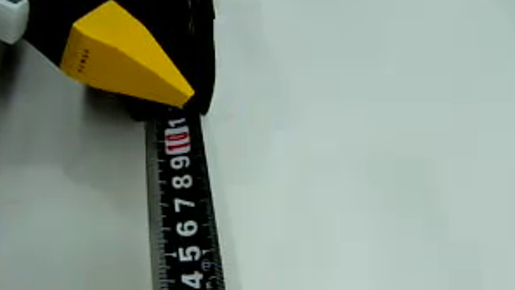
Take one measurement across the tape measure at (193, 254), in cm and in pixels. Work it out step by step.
True size ≈ 2.3 cm
Endpoints: (153, 259), (219, 252)
Apparent size = √((219 - 153)² + (259 - 252)²) = 66 px
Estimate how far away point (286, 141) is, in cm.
16.5
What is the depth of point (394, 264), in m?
0.14
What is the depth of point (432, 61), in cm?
18.5
